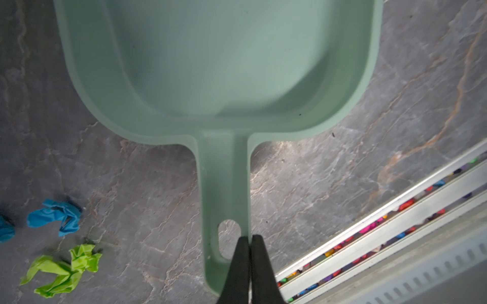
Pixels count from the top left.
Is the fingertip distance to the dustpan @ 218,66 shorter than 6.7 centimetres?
No
